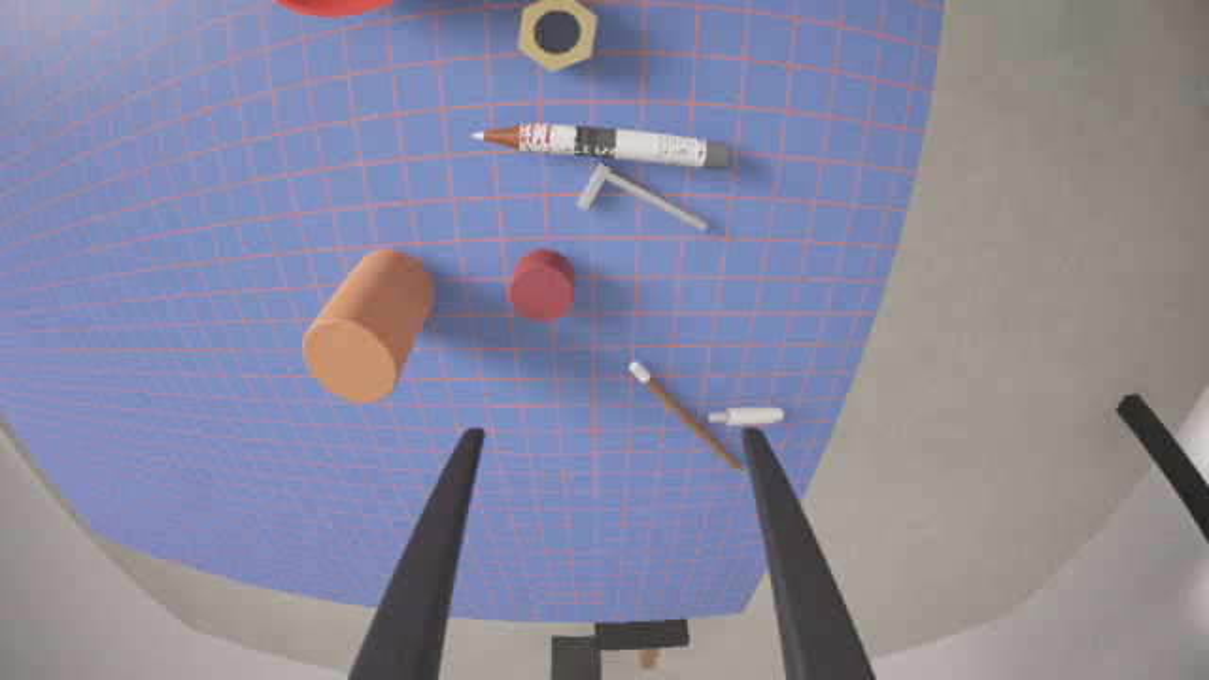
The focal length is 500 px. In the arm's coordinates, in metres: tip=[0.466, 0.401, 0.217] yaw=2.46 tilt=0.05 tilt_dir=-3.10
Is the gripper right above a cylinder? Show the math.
Cylinder: pixel (543, 286)
Spot straight below the gripper: (601, 204)
Gap right in the image ≈ -0.031 m
Gap up in the image ≈ -0.037 m
Image right, in the arm's axes = (cos(yaw), sin(yaw)) = (cos(2.46), sin(2.46)) = (-0.777, 0.630)
Image up, in the arm's axes = (-sin(yaw), cos(yaw)) = (-0.630, -0.777)
Move = gap right × image right + gap up × image up = -0.031 × (-0.777, 0.630) + (-0.037) × (-0.630, -0.777) = (0.047, 0.009) m
Goal = tip + move = (0.466, 0.401) + (0.047, 0.009) = (0.513, 0.410) m
Length of the move = √(0.047² + 0.009²) = 0.048 m
Lined up (within 0.02 m)? 0.048 ≥ 0.02, so no
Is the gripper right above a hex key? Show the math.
Hex key: pixel (641, 193)
Spot straight below the gripper: (601, 204)
Gap right in the image ≈ 0.021 m
Gap up in the image ≈ 0.008 m
Image right, in the arm's axes = (cos(yaw), sin(yaw)) = (cos(2.46), sin(2.46)) = (-0.777, 0.630)
Image up, in the arm's axes = (-sin(yaw), cos(yaw)) = (-0.630, -0.777)
Move = gap right × image right + gap up × image up = 0.021 × (-0.777, 0.630) + 0.008 × (-0.630, -0.777) = (-0.021, 0.007) m
Goal = tip + move = (0.466, 0.401) + (-0.021, 0.007) = (0.445, 0.408) m
Length of the move = √((-0.021)² + 0.007²) = 0.022 m
Lined up (within 0.02 m)? 0.022 ≥ 0.02, so no
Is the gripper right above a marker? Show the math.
Marker: pixel (611, 144)
Spot straight below the gripper: (601, 204)
Gap right in the image ≈ 0.004 m
Gap up in the image ≈ 0.036 m
Image right, in the arm's axes = (cos(yaw), sin(yaw)) = (cos(2.46), sin(2.46)) = (-0.777, 0.630)
Image up, in the arm's axes = (-sin(yaw), cos(yaw)) = (-0.630, -0.777)
Move = gap right × image right + gap up × image up = 0.004 × (-0.777, 0.630) + 0.036 × (-0.630, -0.777) = (-0.026, -0.025) m
Goal = tip + move = (0.466, 0.401) + (-0.026, -0.025) = (0.440, 0.376) m
Length of the move = √((-0.026)² + (-0.025)²) = 0.036 m
Lined up (within 0.02 m)? 0.036 ≥ 0.02, so no
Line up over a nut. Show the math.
Nut: pixel (539, 51)
Spot straight below the gripper: (601, 204)
Gap right in the image ≈ -0.026 m
Gap up in the image ≈ 0.081 m
Image right, in the arm's axes = (cos(yaw), sin(yaw)) = (cos(2.46), sin(2.46)) = (-0.777, 0.630)
Image up, in the arm's axes = (-sin(yaw), cos(yaw)) = (-0.630, -0.777)
Move = gap right × image right + gap up × image up = -0.026 × (-0.777, 0.630) + 0.081 × (-0.630, -0.777) = (-0.031, -0.079) m
Goal = tip + move = (0.466, 0.401) + (-0.031, -0.079) = (0.435, 0.322) m
Length of the move = √((-0.031)² + (-0.079)²) = 0.085 m
Lined up to begin with (within 0.02 m)? 0.085 ≥ 0.02, so no
